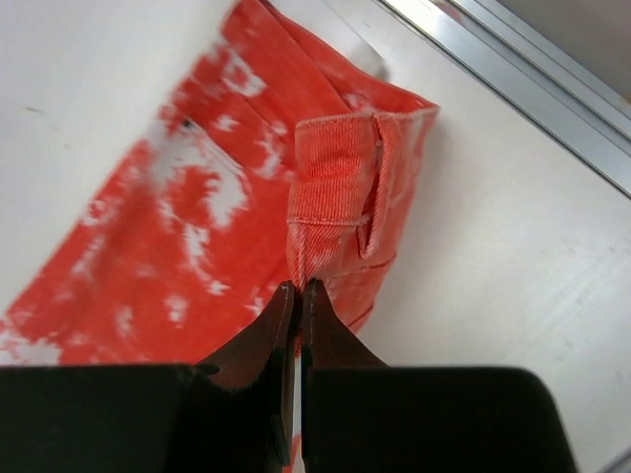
1. At what distance from the camera does pixel (153,284) appear in centimetres?
about 37.3 cm
2. How far back from the lens is pixel (204,191) in centimetres?
about 34.5 cm
3. Does pixel (105,41) appear closer to the camera than pixel (465,202) in this picture? Yes or no?
no
4. How far back from the lens is pixel (144,312) in centimetres?
about 37.9 cm
5. Can you tell how far pixel (404,357) is from the camera in centimetres?
about 33.9 cm
6. How far back from the lens is pixel (190,345) in centimetres?
about 36.1 cm
7. Between pixel (204,191) and pixel (153,284), what's the distance in centimetres?
about 10.1 cm
